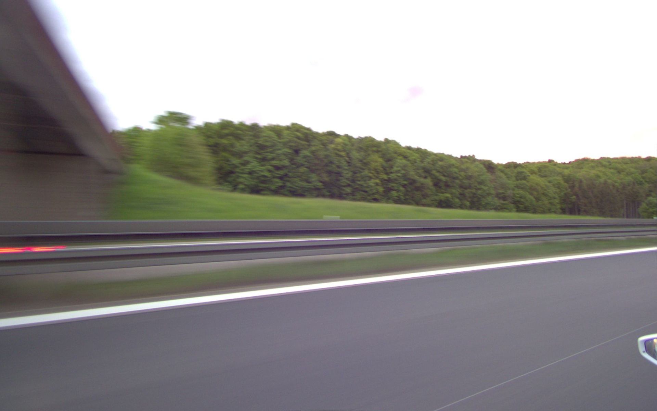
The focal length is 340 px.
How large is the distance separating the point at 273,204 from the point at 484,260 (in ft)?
65.3

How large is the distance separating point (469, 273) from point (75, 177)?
19.0 meters

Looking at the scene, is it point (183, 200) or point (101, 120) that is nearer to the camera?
point (101, 120)

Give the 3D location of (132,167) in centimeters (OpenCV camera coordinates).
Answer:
(-1645, -321, 2791)

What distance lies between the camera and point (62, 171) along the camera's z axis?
16.9 meters

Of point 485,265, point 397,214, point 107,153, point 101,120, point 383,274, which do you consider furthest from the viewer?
point 397,214

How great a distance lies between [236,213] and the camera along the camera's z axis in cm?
2379

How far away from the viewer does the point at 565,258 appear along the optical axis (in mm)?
10480

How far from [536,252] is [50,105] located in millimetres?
17065

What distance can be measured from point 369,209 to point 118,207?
781 inches

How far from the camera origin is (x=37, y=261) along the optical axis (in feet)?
15.7

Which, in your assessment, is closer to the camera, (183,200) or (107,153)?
(107,153)

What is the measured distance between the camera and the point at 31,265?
4.71 metres

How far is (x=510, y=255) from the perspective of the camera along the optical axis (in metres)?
10.6

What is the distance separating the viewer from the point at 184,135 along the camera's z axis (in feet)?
130

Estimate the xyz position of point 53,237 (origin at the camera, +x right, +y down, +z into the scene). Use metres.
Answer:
(-5.69, 0.59, 6.91)

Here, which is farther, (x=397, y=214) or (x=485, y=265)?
(x=397, y=214)

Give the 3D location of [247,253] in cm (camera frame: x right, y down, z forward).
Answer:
(-158, 83, 636)

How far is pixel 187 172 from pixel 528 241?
34157 millimetres

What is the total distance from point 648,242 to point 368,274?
1738 centimetres

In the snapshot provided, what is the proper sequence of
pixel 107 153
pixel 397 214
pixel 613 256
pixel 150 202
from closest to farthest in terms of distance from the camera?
pixel 613 256, pixel 107 153, pixel 150 202, pixel 397 214

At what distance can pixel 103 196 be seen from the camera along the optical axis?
17.7 m

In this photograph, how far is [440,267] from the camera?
27.4ft
